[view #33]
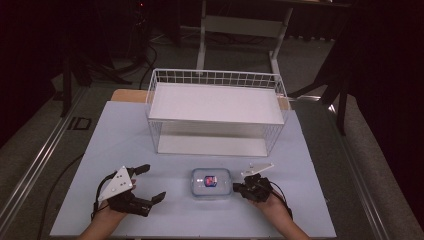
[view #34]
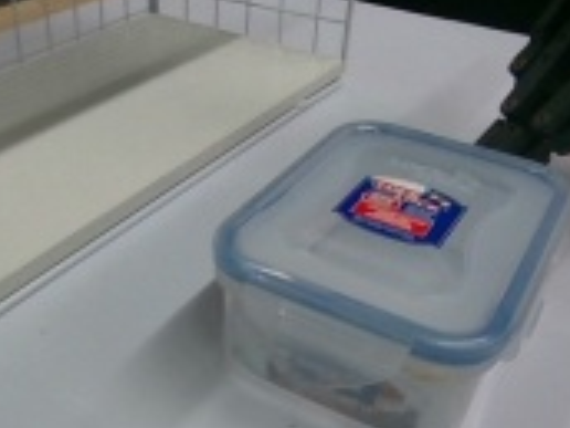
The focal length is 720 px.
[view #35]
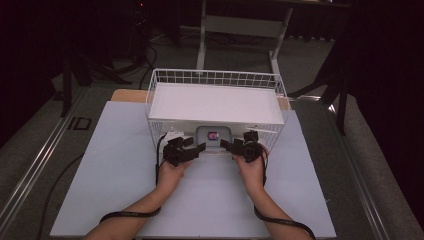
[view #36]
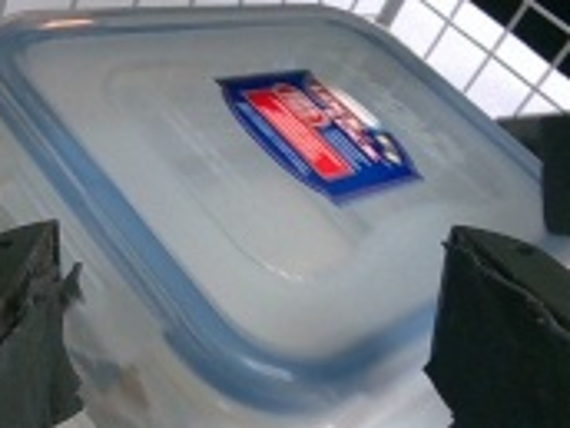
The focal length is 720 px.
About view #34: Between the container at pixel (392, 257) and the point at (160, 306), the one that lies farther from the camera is the point at (160, 306).
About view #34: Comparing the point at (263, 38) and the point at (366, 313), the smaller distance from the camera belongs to the point at (366, 313).
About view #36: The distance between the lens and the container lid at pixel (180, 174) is 12.1 cm.
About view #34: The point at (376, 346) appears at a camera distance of 20.0 cm.
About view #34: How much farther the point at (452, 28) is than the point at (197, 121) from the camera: 19.9 cm.
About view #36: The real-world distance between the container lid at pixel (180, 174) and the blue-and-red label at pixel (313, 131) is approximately 3.6 cm.
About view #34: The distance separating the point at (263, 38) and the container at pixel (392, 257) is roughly 34.1 cm.
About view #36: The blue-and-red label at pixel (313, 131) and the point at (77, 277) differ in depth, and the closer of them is the point at (77, 277).
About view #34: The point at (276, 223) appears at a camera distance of 23.7 cm.
